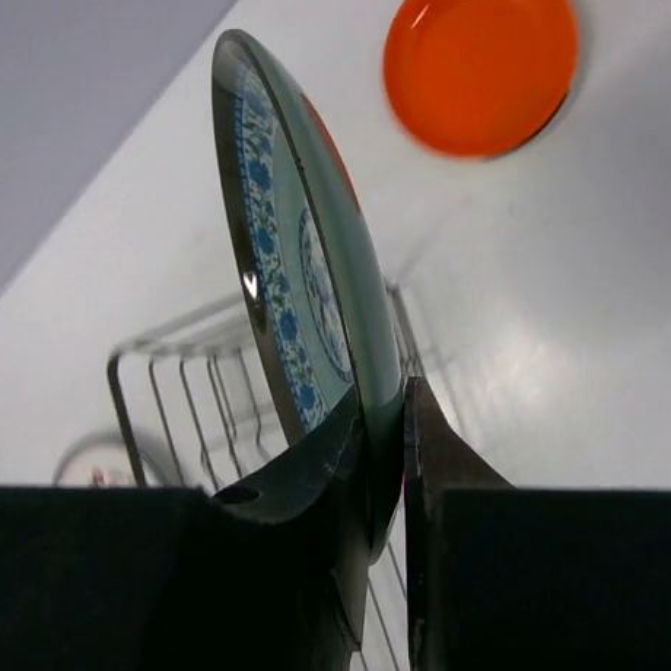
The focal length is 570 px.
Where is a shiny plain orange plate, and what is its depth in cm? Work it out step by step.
Position in the image: (480, 61)
Edge pixels: (382, 64), (576, 64)
Size in pixels = 576 - 382 = 194 px
Real size: about 15.3 cm
Distance from the camera = focal length * real size / size in pixels = 570 * 15.3 / 194 = 45.0 cm
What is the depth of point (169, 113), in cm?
56.7
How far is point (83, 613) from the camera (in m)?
0.03
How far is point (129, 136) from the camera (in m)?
0.59
